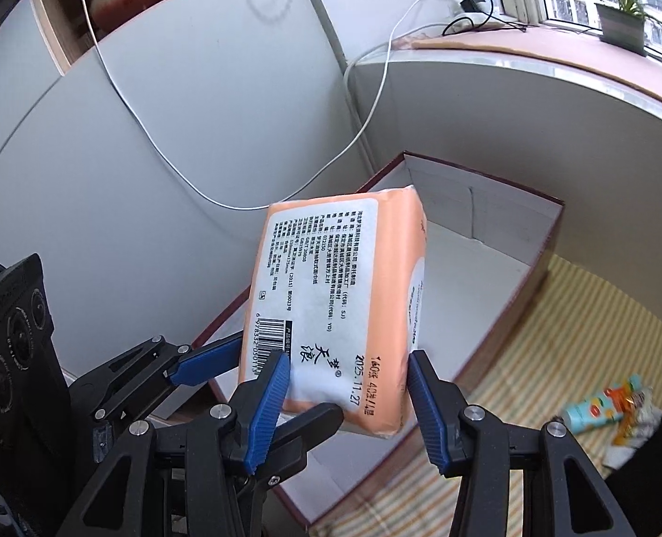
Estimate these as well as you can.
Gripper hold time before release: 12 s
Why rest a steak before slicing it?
Resting lets the juices settle so less runs out when you cut it.

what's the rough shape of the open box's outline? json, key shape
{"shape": "rectangular"}

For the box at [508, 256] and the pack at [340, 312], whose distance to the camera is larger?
The box

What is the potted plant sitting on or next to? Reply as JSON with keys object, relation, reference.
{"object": "potted plant", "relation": "next to", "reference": "window"}

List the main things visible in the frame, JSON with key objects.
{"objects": ["gripper", "wrapped pack", "open box", "striped fabric", "white cable", "potted plant", "window", "teal tube-like item"]}

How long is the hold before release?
12 s

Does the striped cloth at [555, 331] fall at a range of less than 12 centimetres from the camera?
Nope

